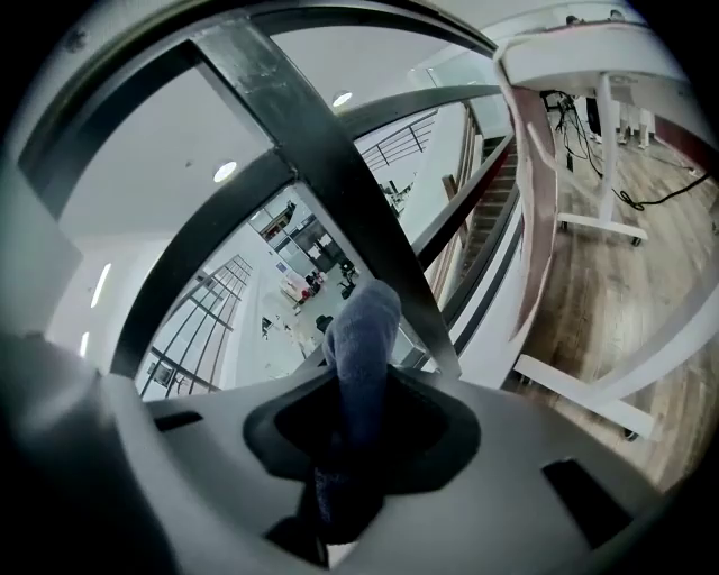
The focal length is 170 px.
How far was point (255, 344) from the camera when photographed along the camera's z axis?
2293 mm

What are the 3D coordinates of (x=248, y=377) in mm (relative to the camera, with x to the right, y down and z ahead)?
(-1248, 1064, 1549)

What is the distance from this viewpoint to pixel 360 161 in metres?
0.140

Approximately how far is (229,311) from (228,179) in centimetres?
376.0

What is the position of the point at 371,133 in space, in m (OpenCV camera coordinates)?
(0.011, -0.153, 0.140)

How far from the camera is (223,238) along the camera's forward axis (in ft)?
0.360

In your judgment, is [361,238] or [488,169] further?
[488,169]

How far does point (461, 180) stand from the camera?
2447 millimetres

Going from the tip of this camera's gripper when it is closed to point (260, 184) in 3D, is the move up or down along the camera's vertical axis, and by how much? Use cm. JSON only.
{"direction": "up", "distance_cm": 13.3}

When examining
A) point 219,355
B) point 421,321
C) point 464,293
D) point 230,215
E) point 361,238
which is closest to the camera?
point 230,215

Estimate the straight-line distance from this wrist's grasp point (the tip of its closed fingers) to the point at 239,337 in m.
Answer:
2.694

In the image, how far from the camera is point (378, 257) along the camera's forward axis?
0.604 ft

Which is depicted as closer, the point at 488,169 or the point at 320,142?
the point at 320,142

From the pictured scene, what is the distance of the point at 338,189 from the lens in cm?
14.1

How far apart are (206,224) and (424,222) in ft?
8.502

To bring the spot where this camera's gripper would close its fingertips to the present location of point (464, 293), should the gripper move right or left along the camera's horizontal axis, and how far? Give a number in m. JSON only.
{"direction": "right", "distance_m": 0.251}

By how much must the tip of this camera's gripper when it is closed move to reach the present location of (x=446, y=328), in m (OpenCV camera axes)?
(0.180, 0.039, 0.208)

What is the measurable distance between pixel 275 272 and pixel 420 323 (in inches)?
311.61

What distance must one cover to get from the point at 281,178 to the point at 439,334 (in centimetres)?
34.3

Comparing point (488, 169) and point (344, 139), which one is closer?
point (344, 139)

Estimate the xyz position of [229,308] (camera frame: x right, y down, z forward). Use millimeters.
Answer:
(-2655, 516, 2928)

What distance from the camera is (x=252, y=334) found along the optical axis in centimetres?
244.7

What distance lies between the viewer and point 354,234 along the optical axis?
16.2cm

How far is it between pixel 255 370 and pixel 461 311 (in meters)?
2.354

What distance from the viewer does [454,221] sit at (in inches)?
10.29

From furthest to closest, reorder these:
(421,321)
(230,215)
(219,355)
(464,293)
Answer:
(219,355) → (464,293) → (421,321) → (230,215)

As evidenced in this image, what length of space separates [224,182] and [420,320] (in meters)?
0.291
